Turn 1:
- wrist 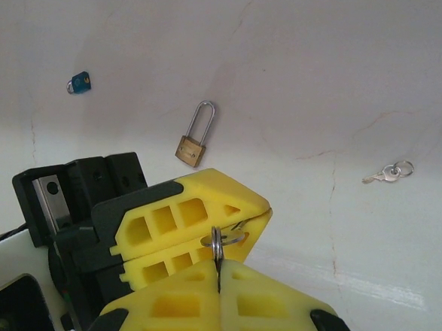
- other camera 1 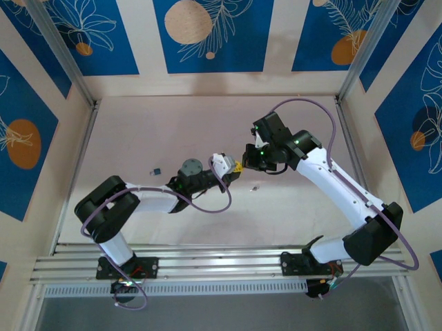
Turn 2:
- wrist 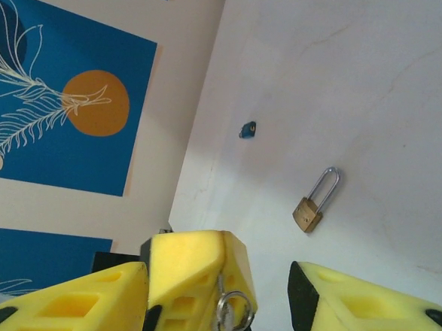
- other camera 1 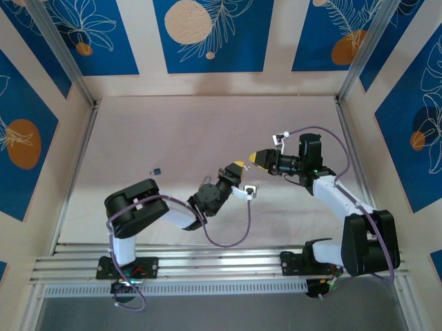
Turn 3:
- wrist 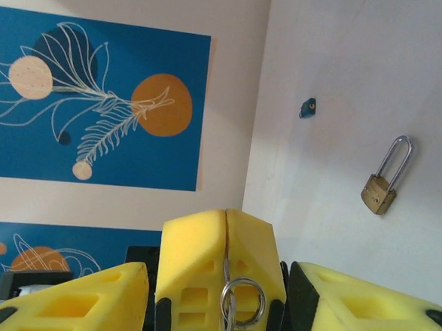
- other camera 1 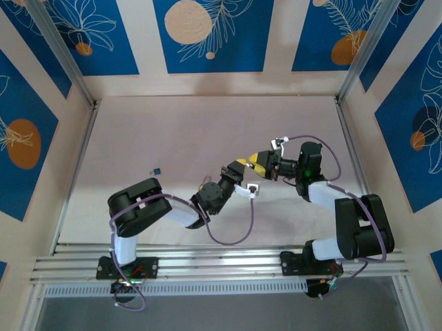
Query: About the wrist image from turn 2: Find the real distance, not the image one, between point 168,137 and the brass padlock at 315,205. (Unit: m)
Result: approx. 0.56 m
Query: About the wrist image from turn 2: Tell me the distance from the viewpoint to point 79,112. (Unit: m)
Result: approx. 0.72 m
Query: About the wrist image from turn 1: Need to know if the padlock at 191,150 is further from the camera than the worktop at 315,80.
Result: yep
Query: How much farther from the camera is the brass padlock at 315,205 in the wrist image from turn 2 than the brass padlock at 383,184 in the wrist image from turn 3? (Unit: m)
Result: 0.04 m
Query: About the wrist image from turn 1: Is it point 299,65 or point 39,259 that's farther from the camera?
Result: point 299,65
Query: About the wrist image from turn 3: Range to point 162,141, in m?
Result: approx. 0.79 m
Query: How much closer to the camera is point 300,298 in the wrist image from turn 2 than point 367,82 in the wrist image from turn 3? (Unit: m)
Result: 0.24 m
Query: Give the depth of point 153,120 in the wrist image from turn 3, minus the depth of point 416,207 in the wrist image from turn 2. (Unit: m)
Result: 0.56 m
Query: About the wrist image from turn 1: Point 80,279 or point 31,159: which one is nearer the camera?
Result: point 80,279
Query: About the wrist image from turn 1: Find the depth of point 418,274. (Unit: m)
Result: approx. 0.25 m
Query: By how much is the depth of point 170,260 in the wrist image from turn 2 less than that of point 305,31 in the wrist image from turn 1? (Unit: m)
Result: 0.15 m
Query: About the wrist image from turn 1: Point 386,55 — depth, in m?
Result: approx. 0.25 m
